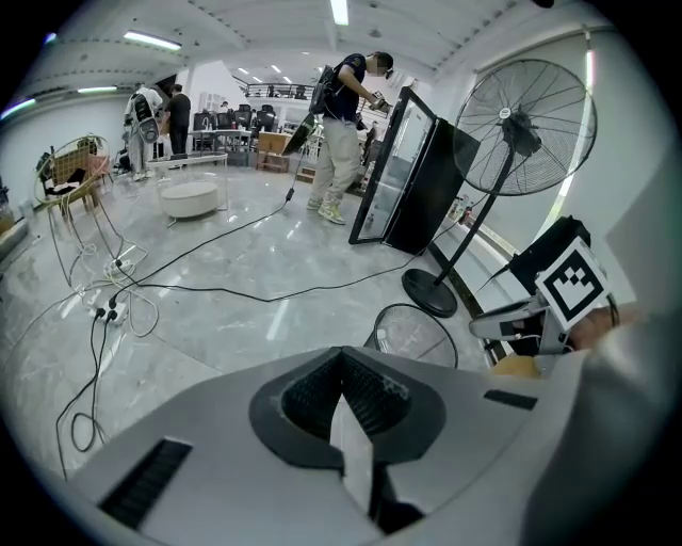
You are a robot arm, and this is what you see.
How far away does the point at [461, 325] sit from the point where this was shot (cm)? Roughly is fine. 80 centimetres
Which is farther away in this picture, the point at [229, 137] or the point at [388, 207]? the point at [229, 137]
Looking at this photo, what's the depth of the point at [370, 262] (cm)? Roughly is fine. 104 centimetres
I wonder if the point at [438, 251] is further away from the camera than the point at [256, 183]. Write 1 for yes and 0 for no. 0
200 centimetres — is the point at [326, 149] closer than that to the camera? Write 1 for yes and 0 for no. 1
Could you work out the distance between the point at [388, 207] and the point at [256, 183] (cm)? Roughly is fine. 184 centimetres
